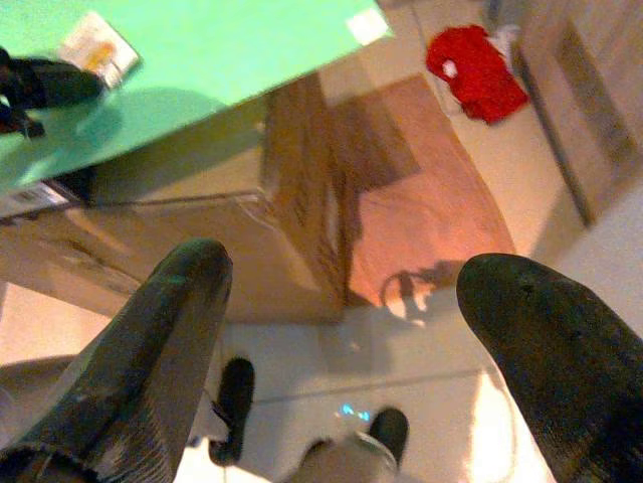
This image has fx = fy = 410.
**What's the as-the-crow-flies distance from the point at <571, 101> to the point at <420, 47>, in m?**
roughly 0.399 m

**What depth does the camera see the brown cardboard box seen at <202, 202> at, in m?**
roughly 0.322 m

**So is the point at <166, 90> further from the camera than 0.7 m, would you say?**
nope

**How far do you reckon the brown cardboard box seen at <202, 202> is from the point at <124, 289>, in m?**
roughly 0.314 m

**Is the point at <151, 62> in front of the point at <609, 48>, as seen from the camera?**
yep

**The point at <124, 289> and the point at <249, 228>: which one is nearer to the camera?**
the point at <249, 228>

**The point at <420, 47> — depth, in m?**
roughly 0.930 m

